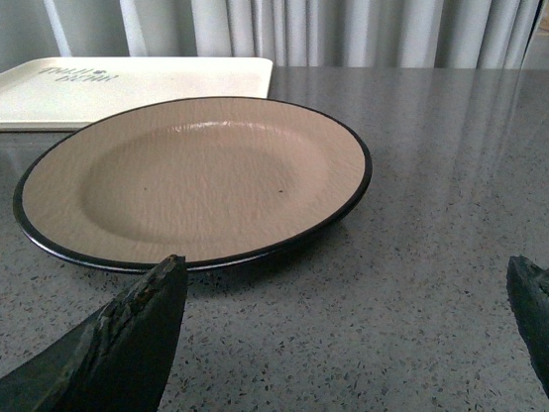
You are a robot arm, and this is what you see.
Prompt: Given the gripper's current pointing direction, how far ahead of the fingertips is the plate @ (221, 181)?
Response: roughly 6.9 inches

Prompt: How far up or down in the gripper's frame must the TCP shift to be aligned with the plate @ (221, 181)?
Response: 3.1 inches down

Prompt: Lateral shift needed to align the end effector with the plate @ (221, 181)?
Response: 2.8 inches to the left

